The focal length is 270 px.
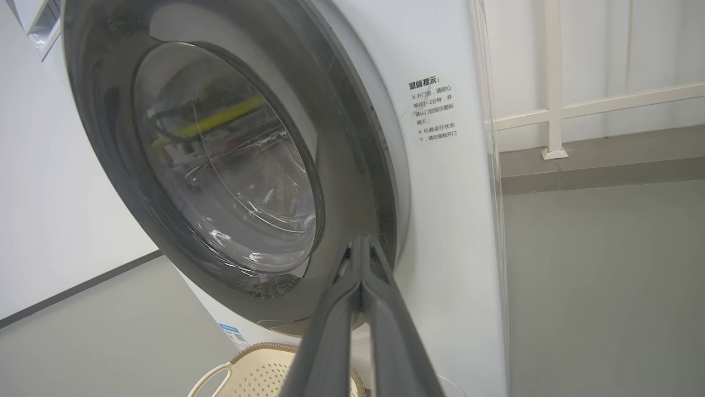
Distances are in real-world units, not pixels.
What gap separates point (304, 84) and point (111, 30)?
0.246m

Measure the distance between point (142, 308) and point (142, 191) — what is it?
0.779 meters

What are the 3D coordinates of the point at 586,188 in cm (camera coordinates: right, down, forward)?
(68.1, -2.7, 75.8)

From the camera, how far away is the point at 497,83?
2.678ft

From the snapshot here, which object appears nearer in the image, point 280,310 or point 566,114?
point 280,310

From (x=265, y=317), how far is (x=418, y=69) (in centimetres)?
36.0

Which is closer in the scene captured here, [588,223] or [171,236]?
[171,236]

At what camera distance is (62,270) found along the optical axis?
3.602 ft

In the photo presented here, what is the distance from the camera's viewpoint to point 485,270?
0.777 ft

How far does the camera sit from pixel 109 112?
329 millimetres

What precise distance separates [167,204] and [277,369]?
339 millimetres

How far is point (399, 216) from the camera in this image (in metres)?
0.207

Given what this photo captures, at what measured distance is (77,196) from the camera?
3.594ft

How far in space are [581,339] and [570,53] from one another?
2.453ft

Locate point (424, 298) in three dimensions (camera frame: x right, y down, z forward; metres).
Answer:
(0.078, 0.107, 0.284)

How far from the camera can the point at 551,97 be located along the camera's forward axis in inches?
29.40

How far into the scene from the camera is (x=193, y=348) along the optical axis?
696 mm

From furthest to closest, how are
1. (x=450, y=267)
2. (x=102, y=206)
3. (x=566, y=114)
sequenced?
(x=102, y=206) > (x=566, y=114) > (x=450, y=267)

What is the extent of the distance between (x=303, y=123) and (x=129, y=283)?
1.367m

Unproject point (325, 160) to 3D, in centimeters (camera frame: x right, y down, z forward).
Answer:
(-2.0, -2.8, 20.4)

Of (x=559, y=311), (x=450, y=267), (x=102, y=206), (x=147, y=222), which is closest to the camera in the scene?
(x=450, y=267)

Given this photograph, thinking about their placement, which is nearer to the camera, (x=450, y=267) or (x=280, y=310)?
(x=450, y=267)

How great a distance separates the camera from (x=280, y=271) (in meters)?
0.346
